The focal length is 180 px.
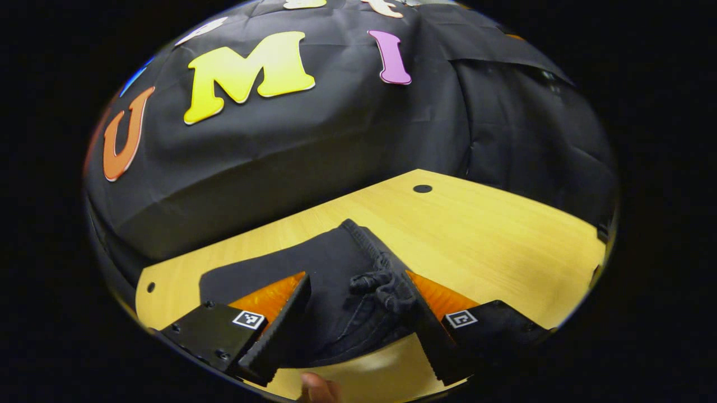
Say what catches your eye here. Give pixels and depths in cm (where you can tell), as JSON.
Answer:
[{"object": "knotted drawstring", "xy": [380, 282]}, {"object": "wooden table", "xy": [504, 246], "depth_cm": 19.1}]

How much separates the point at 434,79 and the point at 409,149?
378 millimetres

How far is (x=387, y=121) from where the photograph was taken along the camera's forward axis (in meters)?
0.492

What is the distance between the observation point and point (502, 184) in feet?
2.147

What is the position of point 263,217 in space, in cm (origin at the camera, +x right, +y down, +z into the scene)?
(-23.7, 3.5, 40.6)

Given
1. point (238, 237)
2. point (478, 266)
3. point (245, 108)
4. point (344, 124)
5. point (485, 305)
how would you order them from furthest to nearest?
point (344, 124)
point (238, 237)
point (245, 108)
point (478, 266)
point (485, 305)

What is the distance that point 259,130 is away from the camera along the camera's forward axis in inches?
13.11

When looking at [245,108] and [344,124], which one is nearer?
[245,108]

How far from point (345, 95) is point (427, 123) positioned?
316 mm

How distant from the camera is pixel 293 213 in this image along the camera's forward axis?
0.446m

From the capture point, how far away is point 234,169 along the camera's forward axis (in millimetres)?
330

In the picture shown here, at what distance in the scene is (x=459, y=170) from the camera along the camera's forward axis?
2.122 feet

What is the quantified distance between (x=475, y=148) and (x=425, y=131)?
26.5 centimetres

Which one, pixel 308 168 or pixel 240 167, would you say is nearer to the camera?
pixel 240 167

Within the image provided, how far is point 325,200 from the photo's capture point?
487mm

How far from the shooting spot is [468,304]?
78 millimetres

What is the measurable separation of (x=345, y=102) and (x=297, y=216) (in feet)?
1.194

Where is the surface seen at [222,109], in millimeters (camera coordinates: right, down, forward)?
(-313, -250, 265)
